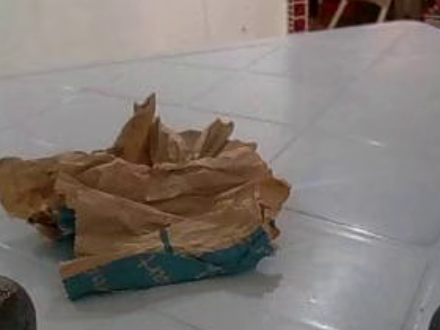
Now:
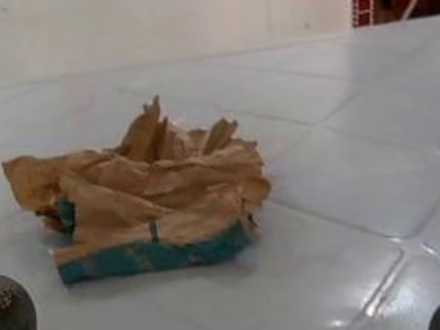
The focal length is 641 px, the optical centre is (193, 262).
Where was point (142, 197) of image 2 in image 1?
[145, 202]
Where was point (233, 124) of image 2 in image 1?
[229, 126]
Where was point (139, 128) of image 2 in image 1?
[134, 128]
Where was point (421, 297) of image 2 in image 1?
out of view
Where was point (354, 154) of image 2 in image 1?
[350, 158]
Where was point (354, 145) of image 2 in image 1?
[347, 148]
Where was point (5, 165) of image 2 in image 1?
out of view
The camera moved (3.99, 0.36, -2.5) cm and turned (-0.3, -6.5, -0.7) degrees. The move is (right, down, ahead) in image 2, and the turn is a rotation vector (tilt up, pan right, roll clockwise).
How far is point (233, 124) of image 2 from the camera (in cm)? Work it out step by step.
Same point in image 1: (229, 126)
Lens distortion: small
With the camera's turn undone = (229, 126) rotated by (0.3, 6.5, 0.7) degrees = (305, 122)
Shift in x = 305 - 233 = 72 px
Pixels from centre = 305 - 193 = 112 px
Depth = (focal length × move right - pixels from centre × move ahead) / shift = (641 × 3.99 - 112 × (-2.5)) / 72 = (2557.59 - (-280)) / 72 = 2837.59 / 72 = 39.4 cm
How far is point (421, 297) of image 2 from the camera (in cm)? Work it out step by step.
Same point in image 1: out of view, so can't triangulate
Depth ≈ 26.4 cm
